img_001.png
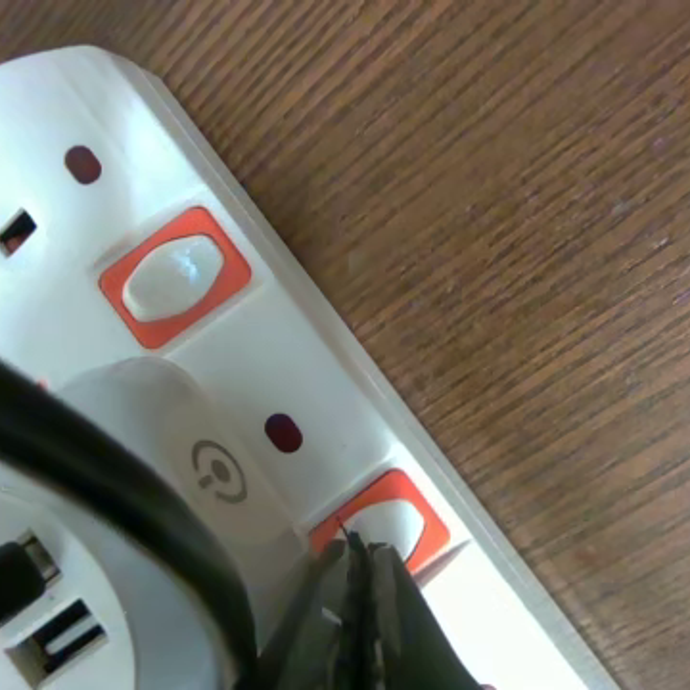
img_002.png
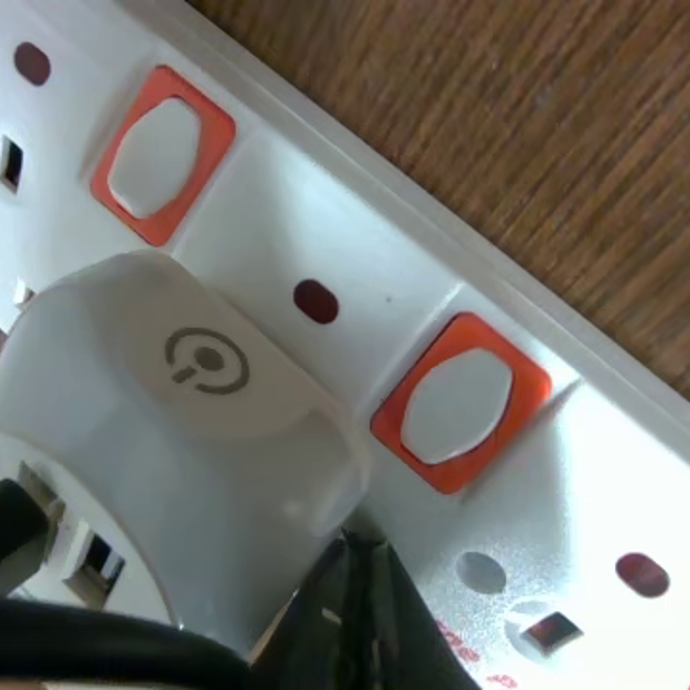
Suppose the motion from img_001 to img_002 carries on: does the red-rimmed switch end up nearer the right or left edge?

right

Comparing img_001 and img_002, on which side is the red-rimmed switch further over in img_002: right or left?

right

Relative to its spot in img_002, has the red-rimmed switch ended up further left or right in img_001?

left

